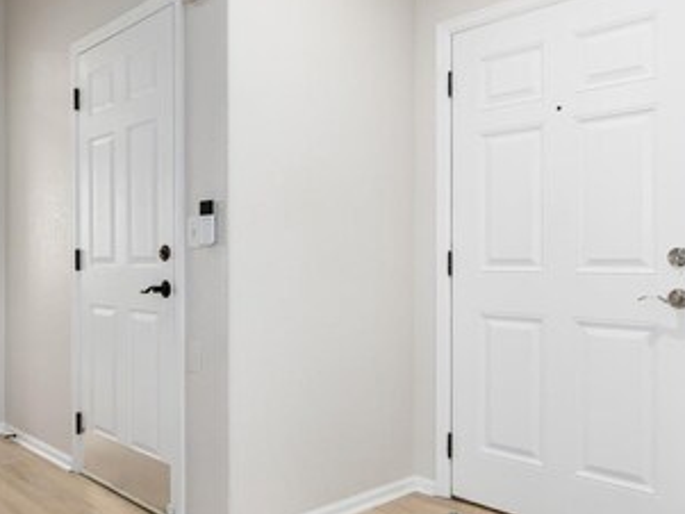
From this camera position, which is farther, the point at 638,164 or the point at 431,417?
the point at 431,417

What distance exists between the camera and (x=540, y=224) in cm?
299

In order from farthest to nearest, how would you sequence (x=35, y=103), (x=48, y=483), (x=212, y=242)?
(x=35, y=103), (x=48, y=483), (x=212, y=242)

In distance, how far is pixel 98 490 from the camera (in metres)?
3.03

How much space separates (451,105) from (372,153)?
43cm

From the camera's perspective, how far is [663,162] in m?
2.71

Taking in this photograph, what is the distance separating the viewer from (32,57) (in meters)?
3.64

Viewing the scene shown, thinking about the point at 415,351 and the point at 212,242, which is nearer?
the point at 212,242

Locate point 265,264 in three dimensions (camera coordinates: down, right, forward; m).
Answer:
(0.03, -0.30, 2.61)

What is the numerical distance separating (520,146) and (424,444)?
4.55ft

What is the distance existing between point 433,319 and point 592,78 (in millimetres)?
1164

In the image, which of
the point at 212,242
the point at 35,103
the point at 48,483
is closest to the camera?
the point at 212,242

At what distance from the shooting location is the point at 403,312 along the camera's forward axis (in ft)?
10.8

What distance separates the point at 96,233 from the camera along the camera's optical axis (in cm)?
314

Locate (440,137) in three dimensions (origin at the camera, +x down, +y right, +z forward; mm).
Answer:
(-532, 407, 3266)

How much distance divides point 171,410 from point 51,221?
1413mm

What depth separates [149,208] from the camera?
2.85 meters

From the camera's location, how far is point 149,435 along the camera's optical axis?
112 inches

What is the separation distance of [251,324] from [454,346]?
3.51 ft

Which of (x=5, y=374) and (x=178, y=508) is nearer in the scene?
(x=178, y=508)

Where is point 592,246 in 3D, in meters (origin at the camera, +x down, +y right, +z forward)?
(-0.03, 0.90, 2.85)

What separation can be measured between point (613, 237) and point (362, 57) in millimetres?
1215

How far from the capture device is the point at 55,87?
345cm
